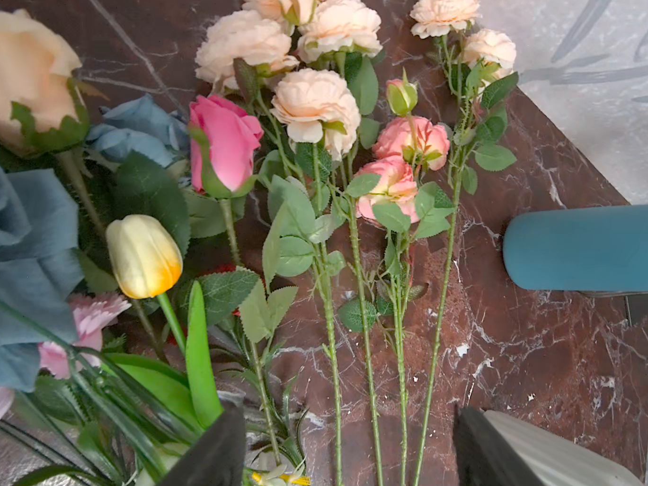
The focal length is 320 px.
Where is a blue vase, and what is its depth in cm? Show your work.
Position in the image: (635, 247)
Endpoints: (635, 205), (637, 292)
Size in pixels = sqrt((637 - 635)^2 + (292 - 205)^2) = 87 px
Real size: about 8.5 cm
Distance from the camera = focal length * real size / size in pixels = 320 * 8.5 / 87 = 31.3 cm
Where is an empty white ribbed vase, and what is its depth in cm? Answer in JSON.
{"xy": [587, 478], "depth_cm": 29.1}
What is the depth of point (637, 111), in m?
0.48
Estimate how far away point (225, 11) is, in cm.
27.7
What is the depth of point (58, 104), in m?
0.15
